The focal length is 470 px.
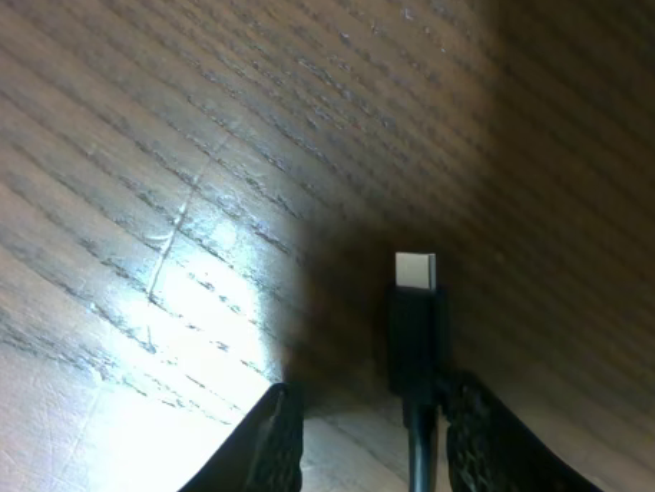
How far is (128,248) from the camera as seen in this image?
0.310ft

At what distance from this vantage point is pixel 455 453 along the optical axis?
8.9 centimetres

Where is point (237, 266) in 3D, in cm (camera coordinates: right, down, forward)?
(-1.8, 0.4, 9.4)

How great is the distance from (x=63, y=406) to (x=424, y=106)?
0.098 m

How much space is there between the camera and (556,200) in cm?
8.7

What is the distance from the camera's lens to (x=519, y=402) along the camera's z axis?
0.097m

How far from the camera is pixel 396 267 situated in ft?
0.303

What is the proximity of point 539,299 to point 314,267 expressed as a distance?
46 mm

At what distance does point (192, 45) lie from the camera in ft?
0.279

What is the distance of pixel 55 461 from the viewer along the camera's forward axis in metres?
0.107

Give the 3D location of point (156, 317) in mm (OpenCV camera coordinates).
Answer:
(-35, 15, 98)

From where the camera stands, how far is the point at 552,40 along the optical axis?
0.081 meters

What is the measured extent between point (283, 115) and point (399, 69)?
2.3 cm

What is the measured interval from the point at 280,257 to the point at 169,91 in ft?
0.121

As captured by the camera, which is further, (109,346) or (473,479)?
(109,346)

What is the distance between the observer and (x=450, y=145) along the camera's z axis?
0.086m

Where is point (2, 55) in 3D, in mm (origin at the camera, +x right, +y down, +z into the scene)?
(-59, -35, 88)

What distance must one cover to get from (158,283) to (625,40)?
0.326ft

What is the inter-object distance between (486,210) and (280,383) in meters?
0.054
